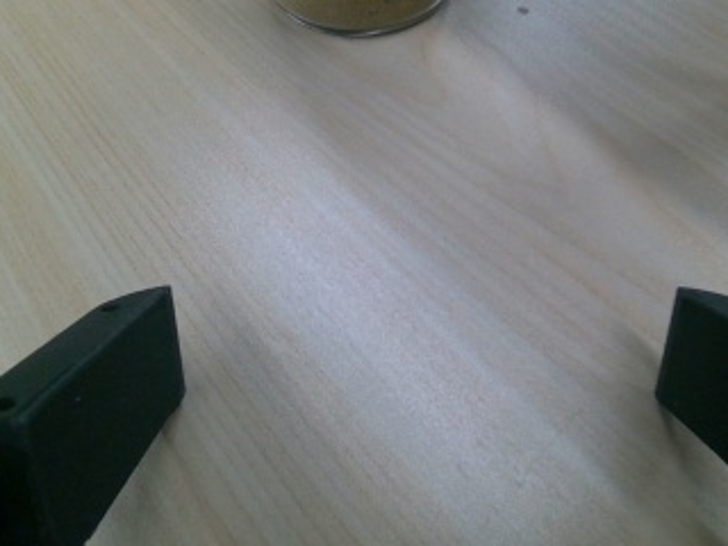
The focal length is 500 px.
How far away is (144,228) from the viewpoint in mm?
136

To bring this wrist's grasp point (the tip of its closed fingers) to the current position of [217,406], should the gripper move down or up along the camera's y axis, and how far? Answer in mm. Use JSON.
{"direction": "down", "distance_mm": 24}

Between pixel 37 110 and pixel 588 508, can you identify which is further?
pixel 37 110

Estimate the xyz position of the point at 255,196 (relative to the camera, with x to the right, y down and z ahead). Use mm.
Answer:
(-30, -22, 141)

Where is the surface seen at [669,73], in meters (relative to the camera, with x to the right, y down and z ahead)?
(0.101, -0.066, 0.159)

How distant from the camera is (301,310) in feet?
0.406

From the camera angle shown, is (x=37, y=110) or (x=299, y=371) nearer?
(x=299, y=371)

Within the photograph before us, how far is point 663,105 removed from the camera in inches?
6.04

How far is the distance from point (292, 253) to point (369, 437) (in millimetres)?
51

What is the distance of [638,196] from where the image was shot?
0.452 feet

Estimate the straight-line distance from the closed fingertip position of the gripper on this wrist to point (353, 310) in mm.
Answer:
18

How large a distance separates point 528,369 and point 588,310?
0.075 feet

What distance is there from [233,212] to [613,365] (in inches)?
4.15

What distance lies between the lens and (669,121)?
15.0 centimetres

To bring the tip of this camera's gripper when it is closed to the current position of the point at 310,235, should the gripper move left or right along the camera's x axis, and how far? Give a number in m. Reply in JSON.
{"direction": "left", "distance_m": 0.026}

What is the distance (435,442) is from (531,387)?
0.026 m

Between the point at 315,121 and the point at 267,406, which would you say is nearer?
the point at 267,406

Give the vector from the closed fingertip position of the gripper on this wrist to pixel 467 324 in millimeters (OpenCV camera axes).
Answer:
(14, 6, 9)

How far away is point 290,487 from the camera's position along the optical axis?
0.343 feet

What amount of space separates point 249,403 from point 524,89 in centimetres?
12.6

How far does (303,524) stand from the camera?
101 mm

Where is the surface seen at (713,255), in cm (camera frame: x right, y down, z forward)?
(9.2, -0.5, 12.8)

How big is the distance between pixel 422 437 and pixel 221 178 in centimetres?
9.1

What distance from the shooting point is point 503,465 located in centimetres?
10.6

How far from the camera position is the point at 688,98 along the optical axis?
15.4 centimetres
